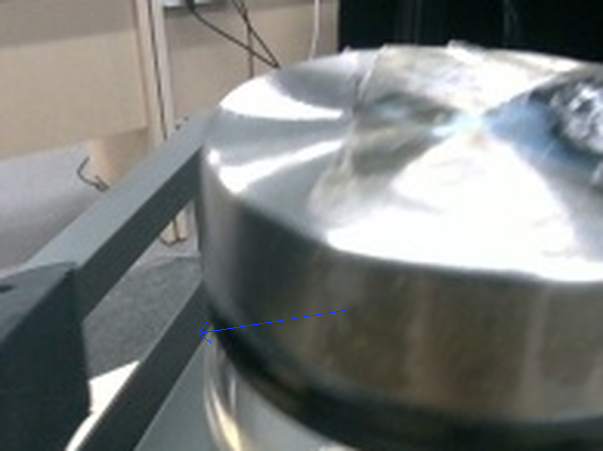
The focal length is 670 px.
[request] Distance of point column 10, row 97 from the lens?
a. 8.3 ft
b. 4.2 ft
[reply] b
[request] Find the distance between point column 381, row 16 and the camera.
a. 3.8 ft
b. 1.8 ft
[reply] a
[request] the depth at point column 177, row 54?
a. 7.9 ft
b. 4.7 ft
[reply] b
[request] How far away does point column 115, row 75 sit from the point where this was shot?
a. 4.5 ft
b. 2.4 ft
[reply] a
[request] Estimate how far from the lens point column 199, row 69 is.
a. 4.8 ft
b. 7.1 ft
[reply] a
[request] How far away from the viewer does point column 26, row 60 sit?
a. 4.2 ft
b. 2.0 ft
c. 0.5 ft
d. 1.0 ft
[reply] a
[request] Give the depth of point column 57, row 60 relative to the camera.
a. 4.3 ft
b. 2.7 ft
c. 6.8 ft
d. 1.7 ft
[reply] a
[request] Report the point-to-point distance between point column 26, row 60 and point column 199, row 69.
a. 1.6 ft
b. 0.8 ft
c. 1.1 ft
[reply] c
